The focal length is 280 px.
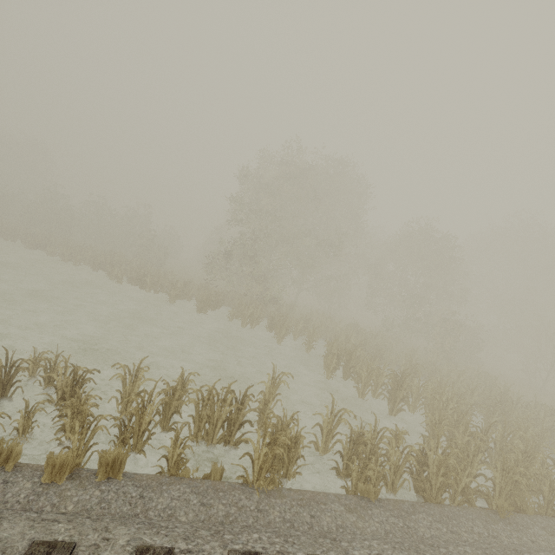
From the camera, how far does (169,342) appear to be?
533 inches

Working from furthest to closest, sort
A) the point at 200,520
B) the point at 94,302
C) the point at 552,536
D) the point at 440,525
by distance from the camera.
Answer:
1. the point at 94,302
2. the point at 552,536
3. the point at 440,525
4. the point at 200,520

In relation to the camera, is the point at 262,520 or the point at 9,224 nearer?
the point at 262,520

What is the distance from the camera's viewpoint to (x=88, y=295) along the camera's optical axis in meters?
17.9

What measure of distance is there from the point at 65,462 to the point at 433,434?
1021cm

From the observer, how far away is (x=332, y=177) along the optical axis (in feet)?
75.9

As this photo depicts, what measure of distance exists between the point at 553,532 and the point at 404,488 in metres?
3.10

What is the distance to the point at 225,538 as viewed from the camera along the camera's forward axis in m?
4.13

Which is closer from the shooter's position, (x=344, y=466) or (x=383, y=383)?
(x=344, y=466)

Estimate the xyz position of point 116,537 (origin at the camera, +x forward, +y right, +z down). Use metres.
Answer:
(3.76, -2.18, 3.52)

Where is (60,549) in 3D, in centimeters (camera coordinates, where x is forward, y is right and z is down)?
(341, -267, 334)

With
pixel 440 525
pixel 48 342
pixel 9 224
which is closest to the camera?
pixel 440 525

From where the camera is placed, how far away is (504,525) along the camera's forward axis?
20.2 feet

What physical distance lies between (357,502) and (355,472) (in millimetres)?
720

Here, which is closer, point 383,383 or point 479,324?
point 383,383

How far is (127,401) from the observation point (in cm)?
717

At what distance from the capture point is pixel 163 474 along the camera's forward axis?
5750 millimetres

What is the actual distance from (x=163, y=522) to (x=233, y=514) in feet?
3.72

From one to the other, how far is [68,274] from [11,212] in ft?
88.5

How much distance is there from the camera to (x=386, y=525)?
17.4 feet

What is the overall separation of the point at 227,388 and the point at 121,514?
3.05m

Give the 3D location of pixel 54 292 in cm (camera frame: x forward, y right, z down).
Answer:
(1669, -1343, 91)
